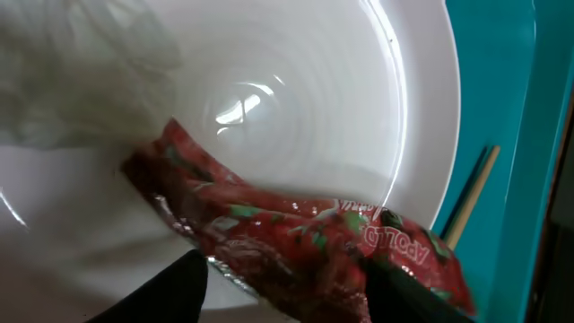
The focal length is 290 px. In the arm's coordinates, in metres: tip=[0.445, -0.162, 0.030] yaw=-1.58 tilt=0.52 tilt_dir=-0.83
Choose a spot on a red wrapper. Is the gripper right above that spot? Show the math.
Red wrapper: pixel (288, 240)
Spot straight below the gripper: (285, 265)
Offset right in the picture ≈ 0.001 m
Offset up in the picture ≈ 0.008 m
Picture right, in the arm's axes = (cos(yaw), sin(yaw)) = (cos(-1.58), sin(-1.58)) = (-0.009, -1.000)
Picture up, in the arm's axes = (-sin(yaw), cos(yaw)) = (1.000, -0.009)
Move = offset right * picture right + offset up * picture up = 0.001 * (-0.009, -1.000) + 0.008 * (1.000, -0.009) = (0.008, -0.001) m
New position = tip + move = (0.445, -0.162) + (0.008, -0.001) = (0.453, -0.163) m
Length of the move = sqrt(0.008^2 + (-0.001)^2) = 0.008 m
Lined up (within 0.02 m)? 0.008 < 0.02, so yes
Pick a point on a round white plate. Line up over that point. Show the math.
Round white plate: pixel (317, 80)
Spot straight below the gripper: (285, 265)
Offset right in the picture ≈ 0.024 m
Offset up in the picture ≈ 0.064 m
Picture right, in the arm's axes = (cos(yaw), sin(yaw)) = (cos(-1.58), sin(-1.58)) = (-0.009, -1.000)
Picture up, in the arm's axes = (-sin(yaw), cos(yaw)) = (1.000, -0.009)
Move = offset right * picture right + offset up * picture up = 0.024 * (-0.009, -1.000) + 0.064 * (1.000, -0.009) = (0.064, -0.025) m
New position = tip + move = (0.445, -0.162) + (0.064, -0.025) = (0.509, -0.187) m
Length of the move = sqrt(0.064^2 + (-0.025)^2) = 0.069 m
Lined up to begin with (within 0.02 m)? 0.069 >= 0.02, so no
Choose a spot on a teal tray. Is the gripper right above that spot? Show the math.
Teal tray: pixel (513, 32)
Spot straight below the gripper: (285, 265)
Offset right in the picture ≈ 0.153 m
Offset up in the picture ≈ 0.102 m
Picture right, in the arm's axes = (cos(yaw), sin(yaw)) = (cos(-1.58), sin(-1.58)) = (-0.009, -1.000)
Picture up, in the arm's axes = (-sin(yaw), cos(yaw)) = (1.000, -0.009)
Move = offset right * picture right + offset up * picture up = 0.153 * (-0.009, -1.000) + 0.102 * (1.000, -0.009) = (0.101, -0.154) m
New position = tip + move = (0.445, -0.162) + (0.101, -0.154) = (0.546, -0.316) m
Length of the move = sqrt(0.101^2 + (-0.154)^2) = 0.184 m
Lined up (within 0.02 m)? 0.184 >= 0.02, so no
